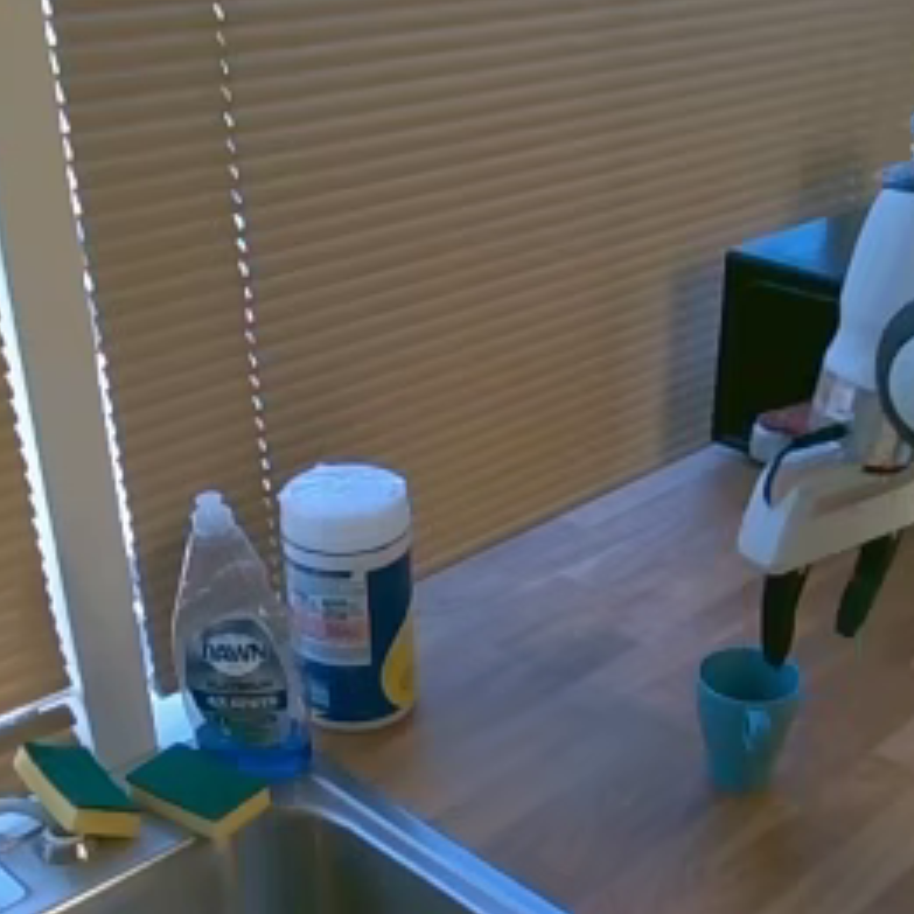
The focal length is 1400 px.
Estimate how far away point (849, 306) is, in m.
0.90
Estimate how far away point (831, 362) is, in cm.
93.0
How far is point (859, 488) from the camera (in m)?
0.96
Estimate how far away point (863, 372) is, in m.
0.91
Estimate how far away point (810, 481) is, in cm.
91.9
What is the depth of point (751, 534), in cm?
94.5
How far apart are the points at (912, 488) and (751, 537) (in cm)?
14.5
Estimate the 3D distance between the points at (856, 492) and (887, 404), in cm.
15.9
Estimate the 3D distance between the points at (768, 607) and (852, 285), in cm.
23.5
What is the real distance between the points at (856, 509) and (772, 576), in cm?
7.3
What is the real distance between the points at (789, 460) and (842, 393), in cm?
5.7
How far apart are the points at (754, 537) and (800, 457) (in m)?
0.06
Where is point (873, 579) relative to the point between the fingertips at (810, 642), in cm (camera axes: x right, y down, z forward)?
4.4, -4.7, -1.2
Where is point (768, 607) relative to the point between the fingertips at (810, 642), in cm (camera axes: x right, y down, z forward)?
-4.3, -2.5, -5.1
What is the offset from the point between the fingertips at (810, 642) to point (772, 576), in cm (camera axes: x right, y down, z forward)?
-4.5, -4.7, -6.9
